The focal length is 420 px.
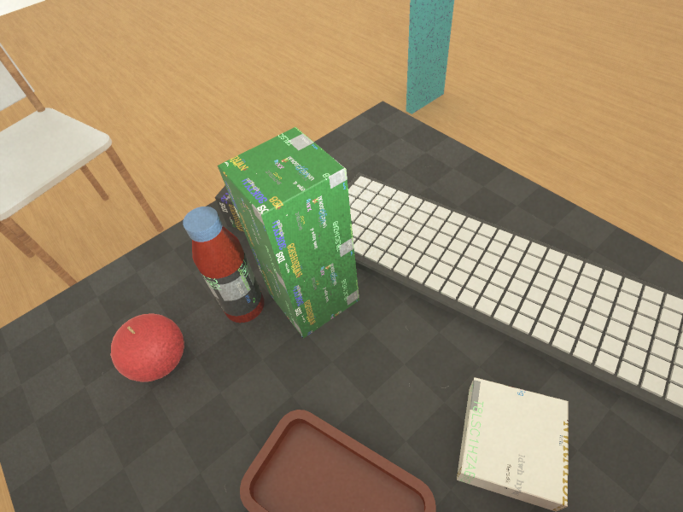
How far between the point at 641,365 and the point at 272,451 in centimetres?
33.6

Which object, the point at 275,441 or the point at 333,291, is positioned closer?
the point at 275,441

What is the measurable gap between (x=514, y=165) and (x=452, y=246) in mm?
1548

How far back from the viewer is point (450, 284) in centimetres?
44.9

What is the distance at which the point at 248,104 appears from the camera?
2.319 metres

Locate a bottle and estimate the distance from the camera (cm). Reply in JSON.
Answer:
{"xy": [224, 265], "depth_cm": 38.5}

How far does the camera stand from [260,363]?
430 millimetres

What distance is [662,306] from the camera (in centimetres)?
41.5

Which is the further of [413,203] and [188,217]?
[413,203]

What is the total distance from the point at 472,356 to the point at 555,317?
8.9 centimetres

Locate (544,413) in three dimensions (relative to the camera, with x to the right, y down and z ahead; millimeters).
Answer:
(167, 130, 350)

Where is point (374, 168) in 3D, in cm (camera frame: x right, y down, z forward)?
(4.6, -12.3, 59.7)

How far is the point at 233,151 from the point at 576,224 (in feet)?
5.999

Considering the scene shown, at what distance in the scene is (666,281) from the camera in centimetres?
44.8

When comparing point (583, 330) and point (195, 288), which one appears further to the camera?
point (195, 288)

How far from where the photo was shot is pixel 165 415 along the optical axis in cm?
40.6

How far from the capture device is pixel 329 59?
2545mm

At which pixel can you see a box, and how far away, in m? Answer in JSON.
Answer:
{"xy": [516, 444], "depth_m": 0.337}

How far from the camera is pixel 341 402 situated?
0.399 m
